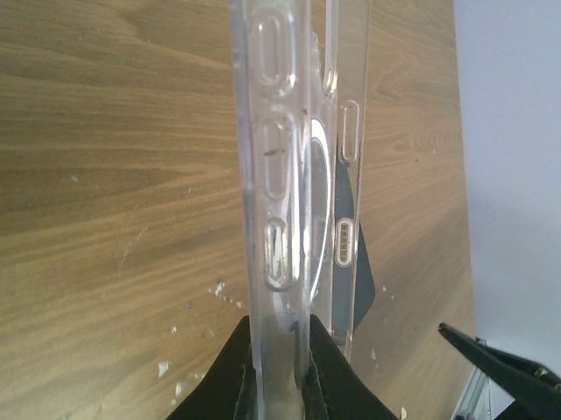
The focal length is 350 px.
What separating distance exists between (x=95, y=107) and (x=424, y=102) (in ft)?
1.319

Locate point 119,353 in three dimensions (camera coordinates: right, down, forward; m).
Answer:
(-0.066, 0.058, 0.141)

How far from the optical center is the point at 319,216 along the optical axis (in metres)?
0.123

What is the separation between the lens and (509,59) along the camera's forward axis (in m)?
0.556

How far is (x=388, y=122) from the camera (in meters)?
0.346

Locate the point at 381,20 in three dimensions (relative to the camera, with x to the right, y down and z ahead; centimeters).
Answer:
(10.1, -19.1, 33.7)

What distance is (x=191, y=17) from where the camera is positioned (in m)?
0.170

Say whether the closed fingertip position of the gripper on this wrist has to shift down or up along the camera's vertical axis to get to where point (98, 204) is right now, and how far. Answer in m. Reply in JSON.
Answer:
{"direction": "up", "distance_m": 0.038}

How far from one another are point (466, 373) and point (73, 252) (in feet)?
2.119

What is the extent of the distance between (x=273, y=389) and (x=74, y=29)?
0.145 metres

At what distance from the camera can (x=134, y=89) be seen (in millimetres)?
148

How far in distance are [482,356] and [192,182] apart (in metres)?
0.181

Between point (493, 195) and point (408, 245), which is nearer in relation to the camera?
point (408, 245)

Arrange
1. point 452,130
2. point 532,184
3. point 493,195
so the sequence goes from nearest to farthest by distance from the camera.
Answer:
point 452,130 < point 532,184 < point 493,195

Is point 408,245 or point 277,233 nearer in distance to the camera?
point 277,233

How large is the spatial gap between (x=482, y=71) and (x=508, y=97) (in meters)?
0.063

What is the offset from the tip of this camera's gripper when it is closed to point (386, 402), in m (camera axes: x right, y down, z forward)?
(0.104, 0.151, 0.240)

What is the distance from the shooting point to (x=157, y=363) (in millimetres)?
154

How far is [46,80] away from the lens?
0.403ft

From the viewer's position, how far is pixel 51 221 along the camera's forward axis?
0.124m

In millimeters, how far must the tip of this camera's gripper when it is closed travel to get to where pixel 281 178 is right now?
51

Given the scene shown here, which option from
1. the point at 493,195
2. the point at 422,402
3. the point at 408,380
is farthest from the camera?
the point at 493,195

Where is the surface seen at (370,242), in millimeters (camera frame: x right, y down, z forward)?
(83, 26, 311)

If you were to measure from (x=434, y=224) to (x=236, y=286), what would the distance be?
0.348m

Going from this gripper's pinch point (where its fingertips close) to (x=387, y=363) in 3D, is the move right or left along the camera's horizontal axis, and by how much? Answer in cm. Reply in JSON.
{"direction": "right", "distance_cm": 10.7}

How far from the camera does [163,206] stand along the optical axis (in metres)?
0.158

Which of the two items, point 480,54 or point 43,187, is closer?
point 43,187
